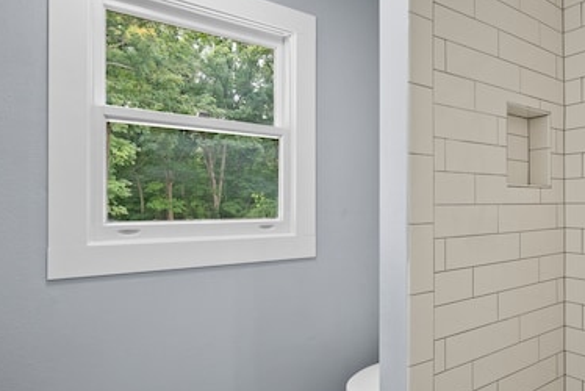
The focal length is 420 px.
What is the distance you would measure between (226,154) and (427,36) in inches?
44.1

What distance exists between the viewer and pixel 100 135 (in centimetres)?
168

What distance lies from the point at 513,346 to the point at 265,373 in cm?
112

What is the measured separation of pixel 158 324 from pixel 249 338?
384 mm

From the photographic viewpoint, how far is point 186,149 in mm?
1868

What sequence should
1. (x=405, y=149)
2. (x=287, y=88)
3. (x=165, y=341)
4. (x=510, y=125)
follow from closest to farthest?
(x=405, y=149), (x=510, y=125), (x=165, y=341), (x=287, y=88)

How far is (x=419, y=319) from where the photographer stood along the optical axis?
1007 mm

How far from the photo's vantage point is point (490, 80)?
117cm

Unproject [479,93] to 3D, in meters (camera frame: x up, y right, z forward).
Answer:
(0.30, 0.55, 1.14)

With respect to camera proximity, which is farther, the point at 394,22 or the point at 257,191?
the point at 257,191

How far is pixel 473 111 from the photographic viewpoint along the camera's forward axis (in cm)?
113

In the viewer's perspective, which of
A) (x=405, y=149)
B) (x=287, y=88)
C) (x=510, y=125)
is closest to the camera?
(x=405, y=149)

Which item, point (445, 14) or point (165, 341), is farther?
point (165, 341)

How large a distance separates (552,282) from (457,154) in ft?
2.13

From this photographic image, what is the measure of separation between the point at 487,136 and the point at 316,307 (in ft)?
3.99

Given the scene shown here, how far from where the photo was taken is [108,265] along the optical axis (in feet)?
5.35

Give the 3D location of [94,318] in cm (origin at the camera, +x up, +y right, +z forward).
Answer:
(-44, -68, 161)

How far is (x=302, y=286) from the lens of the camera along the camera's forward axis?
1998 mm

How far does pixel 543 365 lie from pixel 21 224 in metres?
1.79

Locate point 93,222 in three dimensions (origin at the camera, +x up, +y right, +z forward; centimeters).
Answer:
(-11, -70, 166)

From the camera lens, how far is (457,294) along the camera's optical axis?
108 cm

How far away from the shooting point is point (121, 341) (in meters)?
1.64

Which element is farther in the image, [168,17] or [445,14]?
[168,17]
